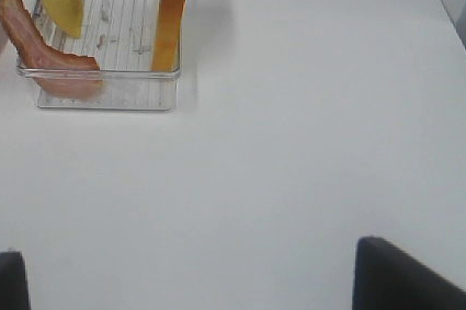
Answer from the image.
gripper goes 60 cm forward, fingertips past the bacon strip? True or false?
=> True
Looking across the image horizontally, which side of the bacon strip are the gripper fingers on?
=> Right
